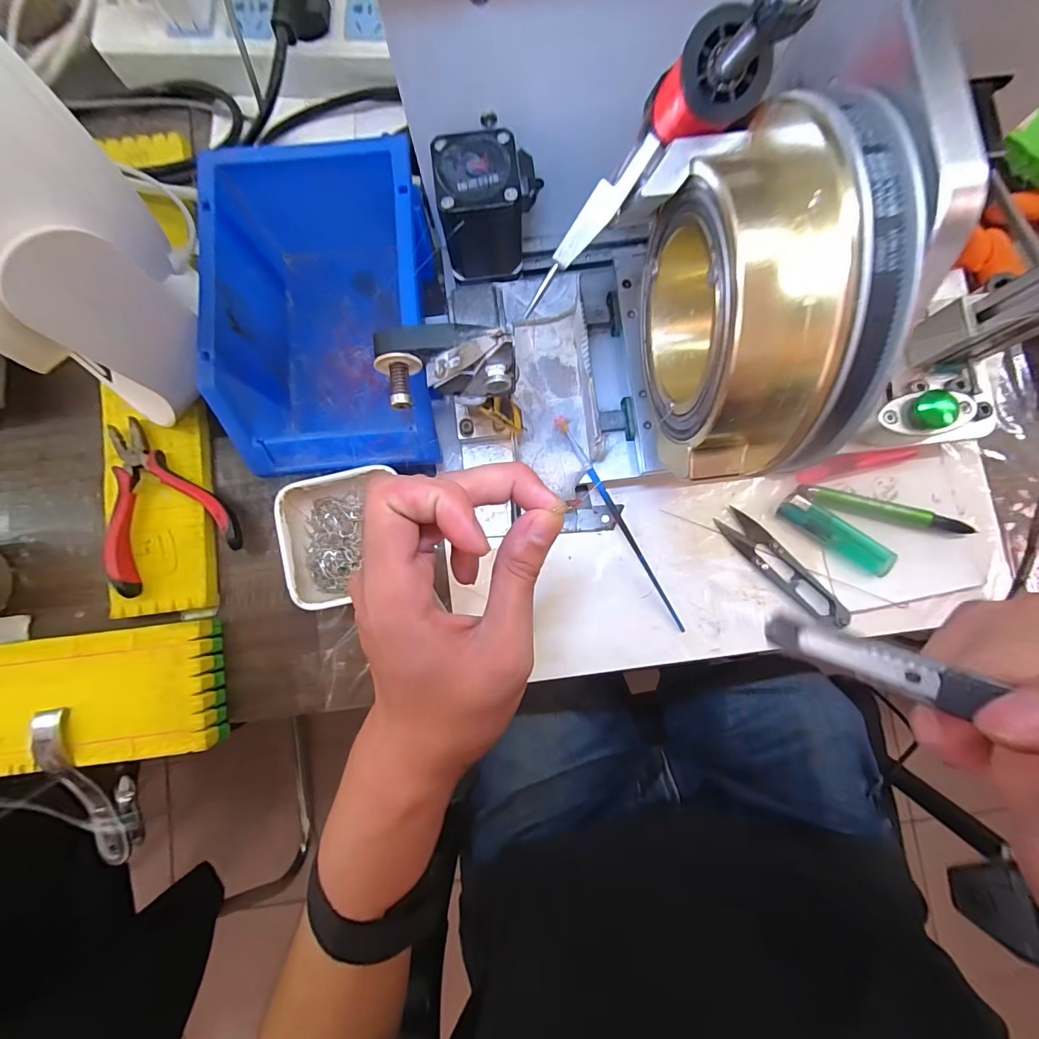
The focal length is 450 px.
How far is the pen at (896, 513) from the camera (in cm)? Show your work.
Opposite edges: (797, 491), (975, 533)
True size across the line of sight ≈ 12.5 cm
Apparent size = √((975 − 797)² + (533 − 491)²) = 183 px
Distance from the camera = focal length × true size / apparent size = 450 × 12.5 / 183 = 30.7 cm
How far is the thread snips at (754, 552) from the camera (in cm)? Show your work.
Opposite edges: (728, 509), (847, 625)
True size across the line of sight ≈ 11.2 cm
Apparent size = √((847 − 728)² + (625 − 509)²) = 166 px
Distance from the camera = focal length × true size / apparent size = 450 × 11.2 / 166 = 30.4 cm
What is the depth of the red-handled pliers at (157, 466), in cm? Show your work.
Opposite edges: (132, 417), (132, 598)
True size across the line of sight ≈ 12.1 cm
Apparent size = 598 − 417 = 181 px
Distance from the camera = focal length × true size / apparent size = 450 × 12.1 / 181 = 30.1 cm
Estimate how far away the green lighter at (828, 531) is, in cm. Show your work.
Opposite edges: (783, 500), (890, 571)
True size across the line of sight ≈ 8.6 cm
Apparent size = √((890 − 783)² + (571 − 500)²) = 128 px
Distance from the camera = focal length × true size / apparent size = 450 × 8.6 / 128 = 30.2 cm
